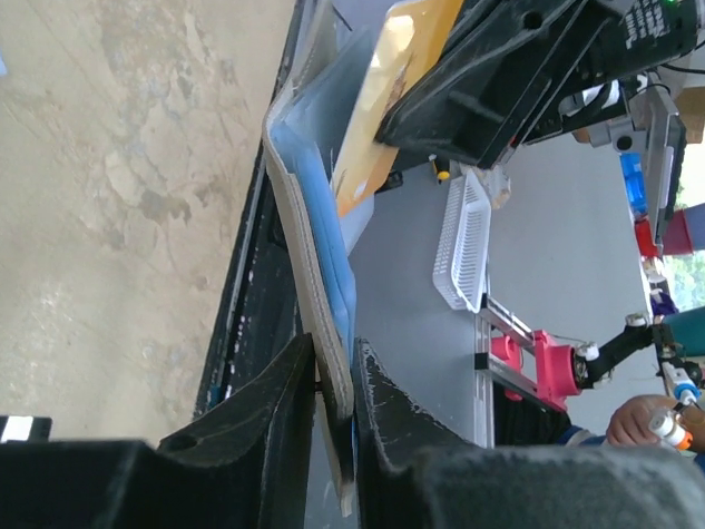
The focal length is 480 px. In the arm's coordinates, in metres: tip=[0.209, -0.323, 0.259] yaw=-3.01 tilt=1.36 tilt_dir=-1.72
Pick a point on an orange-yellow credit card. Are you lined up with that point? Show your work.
Orange-yellow credit card: at (420, 19)
Where the gripper would land if lowered straight down: (24, 398)
Offset right in the image ≈ -0.018 m (measured in the arm's xy plane; from this camera angle, the point appears right of the landing spot)
Offset up in the image ≈ 0.088 m
Image right, in the arm's axes = (cos(yaw), sin(yaw)) = (cos(-3.01), sin(-3.01)) = (-0.991, -0.131)
Image up, in the arm's axes = (-sin(yaw), cos(yaw)) = (0.131, -0.991)
Move = offset right × image right + offset up × image up = -0.018 × (-0.991, -0.131) + 0.088 × (0.131, -0.991) = (0.029, -0.085) m
New position = tip + move = (0.209, -0.323) + (0.029, -0.085) = (0.238, -0.408) m
Length of the move = √(0.029² + (-0.085)²) = 0.090 m
Lined up (within 0.02 m)? 0.090 ≥ 0.02, so no
